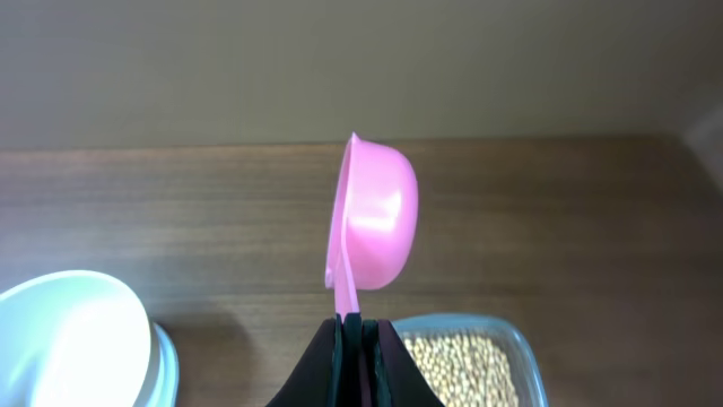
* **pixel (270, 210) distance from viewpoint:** 49.0 centimeters
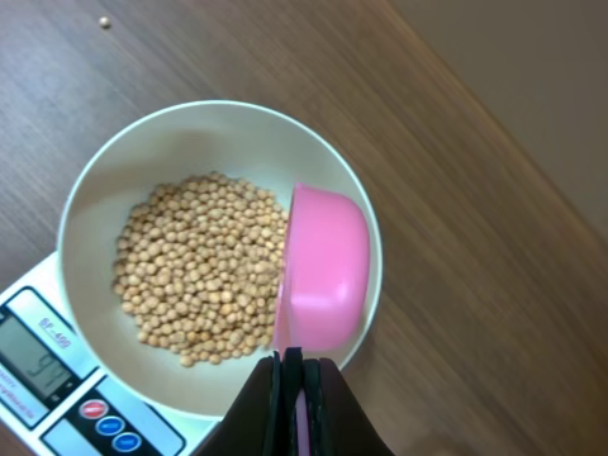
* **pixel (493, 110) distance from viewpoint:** 43.4 centimeters
